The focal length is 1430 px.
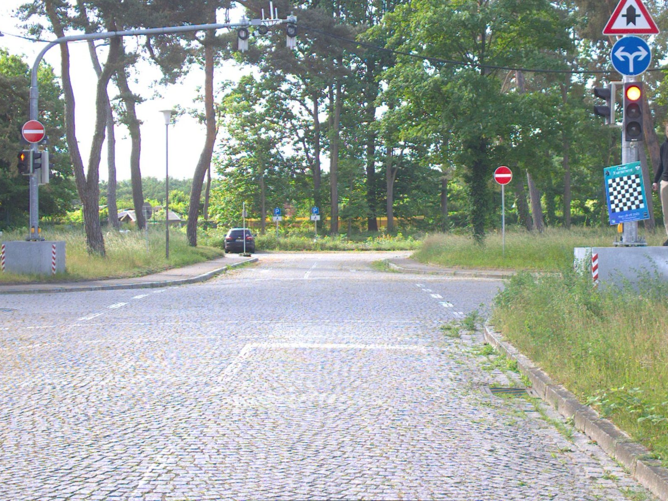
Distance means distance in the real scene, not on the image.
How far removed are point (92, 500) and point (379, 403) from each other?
4636 millimetres

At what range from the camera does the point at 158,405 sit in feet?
38.9

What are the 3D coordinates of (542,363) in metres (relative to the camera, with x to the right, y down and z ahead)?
(2.26, 1.21, 15.43)

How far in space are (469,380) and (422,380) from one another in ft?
1.81

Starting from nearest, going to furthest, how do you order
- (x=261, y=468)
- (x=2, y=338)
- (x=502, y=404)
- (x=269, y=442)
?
(x=261, y=468) → (x=269, y=442) → (x=502, y=404) → (x=2, y=338)

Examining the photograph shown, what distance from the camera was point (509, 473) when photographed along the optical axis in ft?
29.5

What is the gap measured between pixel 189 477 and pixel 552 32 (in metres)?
45.0

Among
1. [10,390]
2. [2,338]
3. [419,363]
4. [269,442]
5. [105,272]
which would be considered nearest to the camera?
[269,442]

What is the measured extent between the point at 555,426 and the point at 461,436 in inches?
58.6

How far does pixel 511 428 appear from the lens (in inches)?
437

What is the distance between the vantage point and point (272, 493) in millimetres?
8071

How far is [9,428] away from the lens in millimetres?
10864

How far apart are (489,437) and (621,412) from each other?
44.8 inches

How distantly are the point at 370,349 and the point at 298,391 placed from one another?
4.62 m

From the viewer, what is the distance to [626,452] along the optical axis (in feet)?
32.4

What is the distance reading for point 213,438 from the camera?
32.7 ft

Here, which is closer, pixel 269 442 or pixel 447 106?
pixel 269 442

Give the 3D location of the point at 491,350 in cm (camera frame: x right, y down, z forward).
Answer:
(198, 125, 1797)

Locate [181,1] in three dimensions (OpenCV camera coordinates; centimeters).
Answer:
(-460, -746, 4319)

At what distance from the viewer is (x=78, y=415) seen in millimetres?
11473

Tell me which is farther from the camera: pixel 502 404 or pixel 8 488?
pixel 502 404

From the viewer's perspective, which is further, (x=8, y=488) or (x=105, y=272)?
(x=105, y=272)

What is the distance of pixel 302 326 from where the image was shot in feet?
68.3
